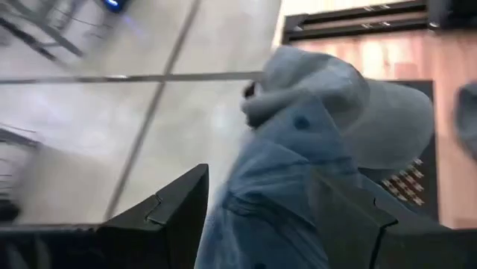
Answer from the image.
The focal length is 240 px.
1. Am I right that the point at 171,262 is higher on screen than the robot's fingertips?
no
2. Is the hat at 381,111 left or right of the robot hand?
right
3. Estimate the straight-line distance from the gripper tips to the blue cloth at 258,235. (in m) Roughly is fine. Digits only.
0.08
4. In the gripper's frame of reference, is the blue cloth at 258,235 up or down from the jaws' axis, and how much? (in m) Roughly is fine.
down: 0.07
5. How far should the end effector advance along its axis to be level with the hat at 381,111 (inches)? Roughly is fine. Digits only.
6
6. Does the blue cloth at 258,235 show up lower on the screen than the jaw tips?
yes
